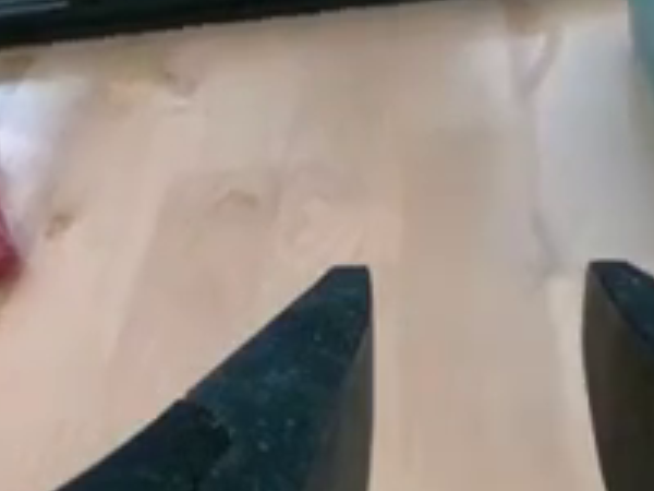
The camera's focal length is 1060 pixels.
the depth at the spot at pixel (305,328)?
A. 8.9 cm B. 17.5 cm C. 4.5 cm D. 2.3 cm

A

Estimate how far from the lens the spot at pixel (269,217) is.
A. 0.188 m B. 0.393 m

B

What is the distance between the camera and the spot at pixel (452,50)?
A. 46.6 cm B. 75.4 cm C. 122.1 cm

A

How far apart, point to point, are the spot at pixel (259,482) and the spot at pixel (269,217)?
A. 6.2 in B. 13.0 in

B

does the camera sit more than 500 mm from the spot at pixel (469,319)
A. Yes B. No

B

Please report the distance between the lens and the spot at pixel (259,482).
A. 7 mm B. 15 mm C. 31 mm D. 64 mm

D

